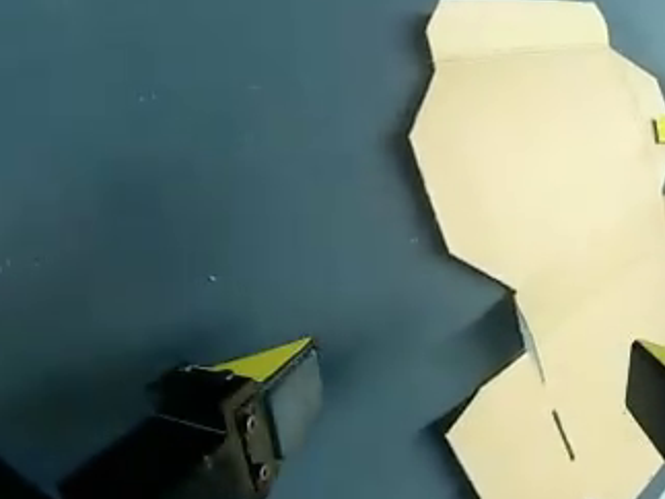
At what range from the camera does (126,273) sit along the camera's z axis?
0.562 ft

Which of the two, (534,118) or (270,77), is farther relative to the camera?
(534,118)

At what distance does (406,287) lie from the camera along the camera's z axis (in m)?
0.21

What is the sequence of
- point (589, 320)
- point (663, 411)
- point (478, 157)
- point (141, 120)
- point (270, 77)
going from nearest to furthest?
point (663, 411) < point (141, 120) < point (270, 77) < point (478, 157) < point (589, 320)

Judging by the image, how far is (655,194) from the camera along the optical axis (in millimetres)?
301

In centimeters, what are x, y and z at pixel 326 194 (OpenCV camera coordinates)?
(-0.3, -2.6, 20.7)

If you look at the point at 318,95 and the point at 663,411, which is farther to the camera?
the point at 318,95

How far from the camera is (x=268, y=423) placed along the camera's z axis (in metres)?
0.09

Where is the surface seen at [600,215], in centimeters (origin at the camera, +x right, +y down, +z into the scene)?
(19.1, -2.2, 26.9)

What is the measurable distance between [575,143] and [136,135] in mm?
282

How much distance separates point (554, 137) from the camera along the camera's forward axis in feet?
0.87

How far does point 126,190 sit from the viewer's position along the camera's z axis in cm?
17.5

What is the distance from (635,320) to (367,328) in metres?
0.23

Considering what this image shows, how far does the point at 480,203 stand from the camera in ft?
0.76

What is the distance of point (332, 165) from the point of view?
0.686ft

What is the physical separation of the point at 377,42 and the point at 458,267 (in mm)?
135

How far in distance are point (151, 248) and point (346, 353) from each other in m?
0.10

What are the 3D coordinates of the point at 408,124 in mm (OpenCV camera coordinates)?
(40, -68, 227)

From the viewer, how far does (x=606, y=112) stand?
290mm

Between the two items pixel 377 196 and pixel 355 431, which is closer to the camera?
pixel 355 431

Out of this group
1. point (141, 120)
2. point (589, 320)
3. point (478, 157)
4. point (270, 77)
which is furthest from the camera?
point (589, 320)

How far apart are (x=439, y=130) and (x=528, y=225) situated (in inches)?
3.18

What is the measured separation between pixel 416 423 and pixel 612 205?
0.726 feet
